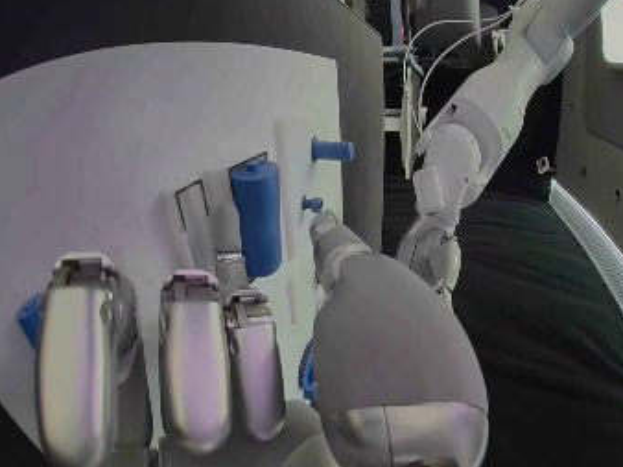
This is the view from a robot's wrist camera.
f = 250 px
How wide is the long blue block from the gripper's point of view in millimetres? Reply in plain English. Something like 26 millimeters.
